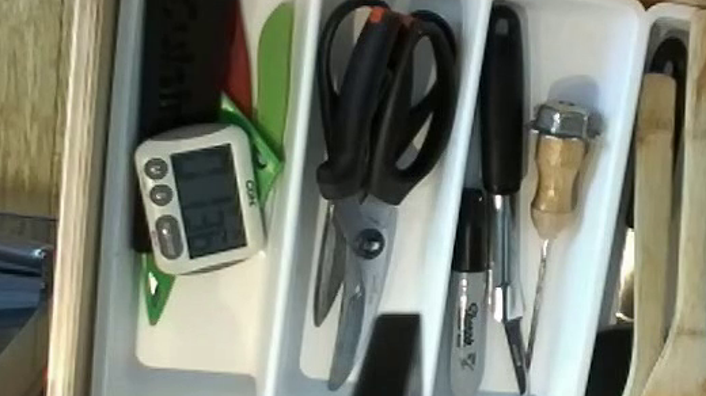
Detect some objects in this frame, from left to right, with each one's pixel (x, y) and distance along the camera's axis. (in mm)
- white digital timer: [198, 193]; 561 mm
- green knife: [273, 84]; 575 mm

